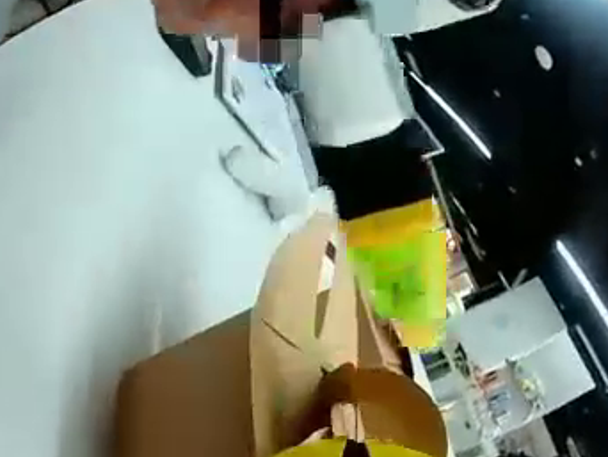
I'd like the distance from the camera to point [48, 210]. Measure in millimetres. Number only.
161
If you measured straight from point [155, 301] to point [48, 210] with a ruler, what would you get? Measure in millimetres. Number only.
85
camera to point [477, 45] distance pls
Measure in millimetres. Number only.
3492
How far away from the viewer does point [155, 301] sit? Measure in millimetres. Number only.
211
distance from camera to point [530, 2]? Measure in millimetres. Number only.
2272
